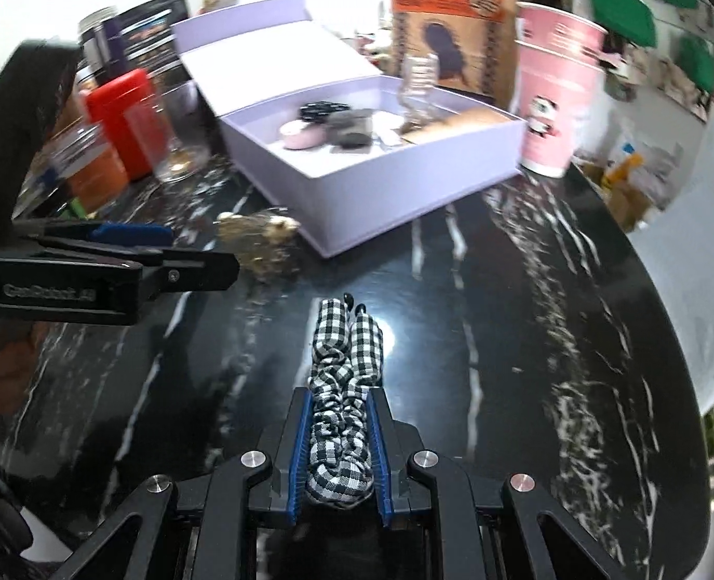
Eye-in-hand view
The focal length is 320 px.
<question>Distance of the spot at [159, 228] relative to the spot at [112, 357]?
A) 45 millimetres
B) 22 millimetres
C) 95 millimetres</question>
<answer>C) 95 millimetres</answer>
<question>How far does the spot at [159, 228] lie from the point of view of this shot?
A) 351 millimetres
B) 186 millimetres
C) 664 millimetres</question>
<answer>B) 186 millimetres</answer>
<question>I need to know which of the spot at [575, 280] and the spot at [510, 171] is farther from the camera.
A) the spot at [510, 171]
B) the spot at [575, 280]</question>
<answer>A) the spot at [510, 171]</answer>
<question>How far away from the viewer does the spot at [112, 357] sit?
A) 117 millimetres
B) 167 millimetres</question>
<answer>B) 167 millimetres</answer>
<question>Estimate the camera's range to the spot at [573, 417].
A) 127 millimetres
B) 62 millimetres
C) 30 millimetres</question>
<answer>A) 127 millimetres</answer>
